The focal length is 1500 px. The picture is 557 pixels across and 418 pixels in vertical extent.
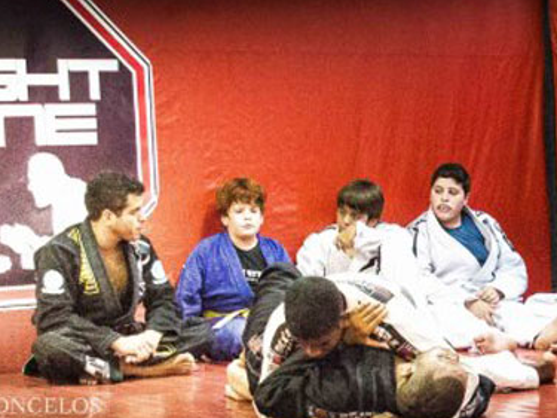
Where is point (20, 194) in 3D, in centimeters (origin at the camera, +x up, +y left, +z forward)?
(7, 119, 697)

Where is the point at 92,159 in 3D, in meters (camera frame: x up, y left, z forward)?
(0.23, 0.87, 7.13)

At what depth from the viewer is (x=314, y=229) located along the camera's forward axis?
7839mm

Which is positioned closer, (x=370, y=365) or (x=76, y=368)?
(x=370, y=365)

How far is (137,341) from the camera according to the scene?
21.2 ft

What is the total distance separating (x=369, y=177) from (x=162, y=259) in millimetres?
1308

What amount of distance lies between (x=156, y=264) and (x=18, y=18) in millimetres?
1315

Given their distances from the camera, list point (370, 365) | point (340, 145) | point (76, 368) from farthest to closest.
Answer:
point (340, 145) → point (76, 368) → point (370, 365)

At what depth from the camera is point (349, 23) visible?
311 inches

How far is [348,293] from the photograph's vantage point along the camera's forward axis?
480cm

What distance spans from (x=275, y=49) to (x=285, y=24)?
5.7 inches

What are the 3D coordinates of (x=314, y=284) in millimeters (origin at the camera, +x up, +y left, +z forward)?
(-234, -110, 4639)

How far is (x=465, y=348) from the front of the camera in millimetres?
7104

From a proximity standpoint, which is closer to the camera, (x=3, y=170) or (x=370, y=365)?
(x=370, y=365)

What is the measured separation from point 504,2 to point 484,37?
243 mm

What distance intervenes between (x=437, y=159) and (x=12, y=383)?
2.82m

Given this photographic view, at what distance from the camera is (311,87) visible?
7.81 meters

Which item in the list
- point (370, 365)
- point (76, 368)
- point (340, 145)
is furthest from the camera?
point (340, 145)

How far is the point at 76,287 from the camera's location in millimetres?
6478

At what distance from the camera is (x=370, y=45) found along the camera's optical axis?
7999mm

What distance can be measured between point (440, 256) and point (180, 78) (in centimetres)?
159

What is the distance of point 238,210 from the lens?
7.24 metres
